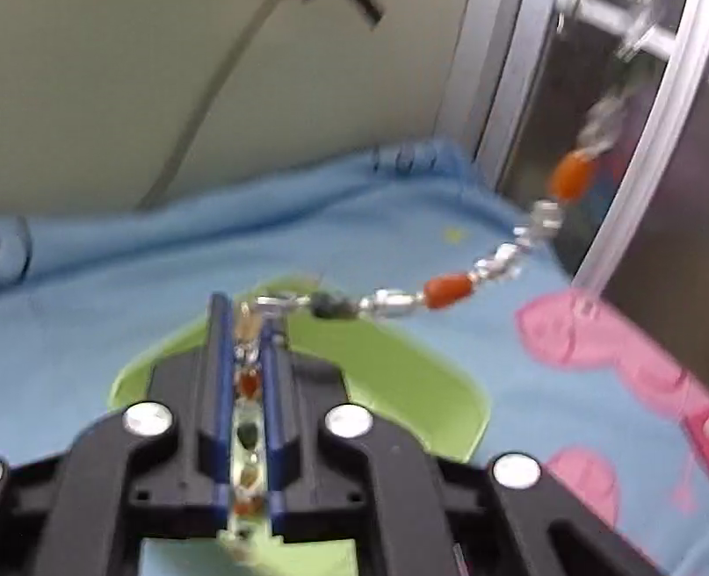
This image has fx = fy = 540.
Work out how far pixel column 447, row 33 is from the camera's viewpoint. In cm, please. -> 58.1 centimetres.
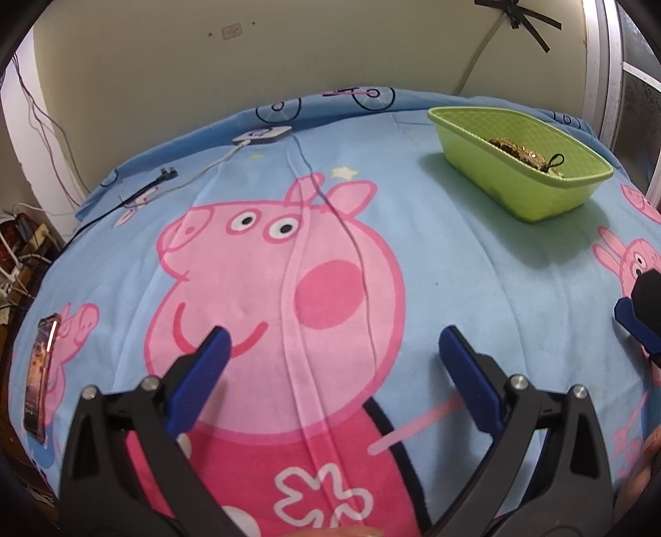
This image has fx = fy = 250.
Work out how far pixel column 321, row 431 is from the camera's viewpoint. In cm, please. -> 9.6 centimetres.
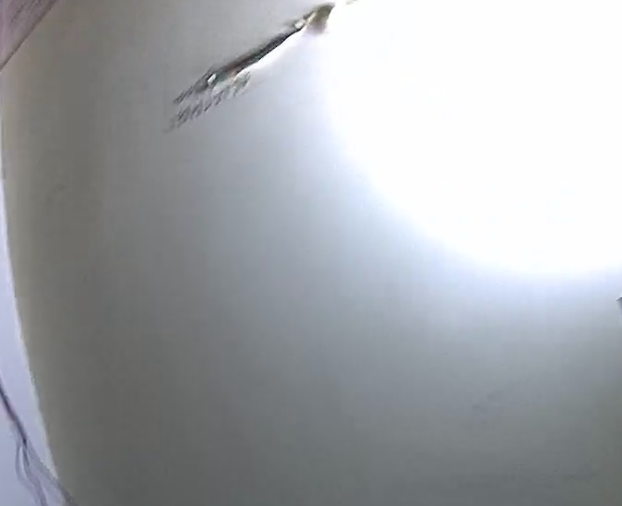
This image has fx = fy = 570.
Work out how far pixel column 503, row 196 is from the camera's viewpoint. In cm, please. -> 41.7 centimetres.
